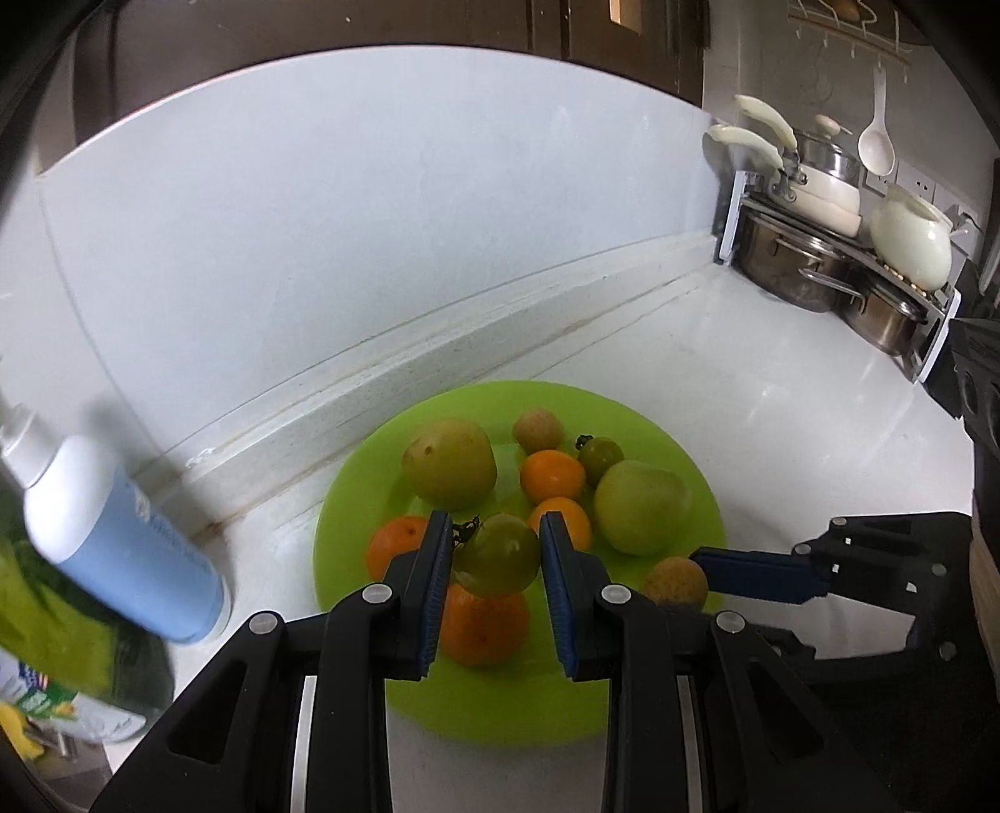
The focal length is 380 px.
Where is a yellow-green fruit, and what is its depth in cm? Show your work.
Pixel: (449, 467)
Edge pixels: (437, 421), (459, 509)
Apparent size = √((459 − 437)² + (509 − 421)²) = 91 px
Physical size ≈ 4.7 cm
Distance = focal length × physical size ÷ apparent size = 380 × 4.7 ÷ 91 = 19.6 cm
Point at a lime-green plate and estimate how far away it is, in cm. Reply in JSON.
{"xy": [522, 701], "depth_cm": 13.3}
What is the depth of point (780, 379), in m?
0.305
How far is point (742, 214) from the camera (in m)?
0.438
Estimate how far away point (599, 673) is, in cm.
6.5
